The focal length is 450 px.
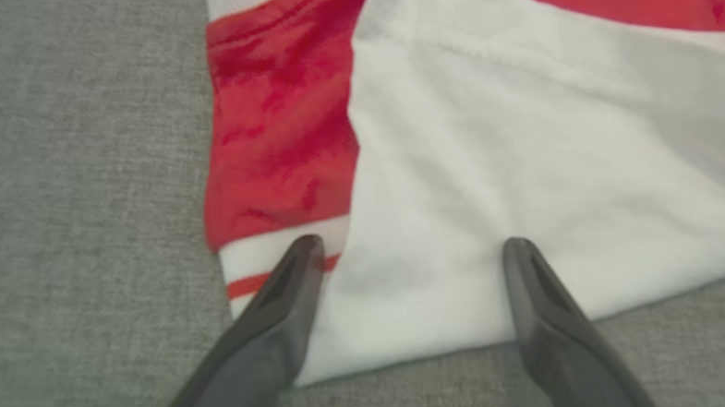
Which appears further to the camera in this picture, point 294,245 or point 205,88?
point 205,88

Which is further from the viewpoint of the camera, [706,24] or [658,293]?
[706,24]

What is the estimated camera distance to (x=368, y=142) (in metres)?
0.101

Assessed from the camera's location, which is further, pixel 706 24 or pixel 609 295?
pixel 706 24

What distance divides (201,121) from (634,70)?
105 millimetres

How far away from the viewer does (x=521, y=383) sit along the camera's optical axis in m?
0.090

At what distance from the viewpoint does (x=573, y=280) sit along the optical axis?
9.7cm

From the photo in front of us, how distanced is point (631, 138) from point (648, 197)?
0.015 metres

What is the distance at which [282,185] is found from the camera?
0.338 ft

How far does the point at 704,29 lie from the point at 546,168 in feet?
0.234

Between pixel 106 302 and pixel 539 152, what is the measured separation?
98 millimetres

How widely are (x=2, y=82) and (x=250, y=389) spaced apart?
0.106 meters

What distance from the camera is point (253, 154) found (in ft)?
0.343

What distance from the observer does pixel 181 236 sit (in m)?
0.101

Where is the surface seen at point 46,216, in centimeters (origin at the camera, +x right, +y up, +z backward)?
(-6.8, -0.3, -10.2)

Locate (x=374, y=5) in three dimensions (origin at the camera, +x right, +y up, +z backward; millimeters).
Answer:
(3, 45, -105)

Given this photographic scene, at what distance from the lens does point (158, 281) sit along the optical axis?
96 millimetres

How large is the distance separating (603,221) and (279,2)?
9.2 centimetres

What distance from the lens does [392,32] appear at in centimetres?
10.7

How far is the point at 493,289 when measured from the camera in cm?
9.5

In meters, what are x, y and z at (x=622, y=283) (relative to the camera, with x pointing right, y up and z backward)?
(0.058, -0.018, -0.096)
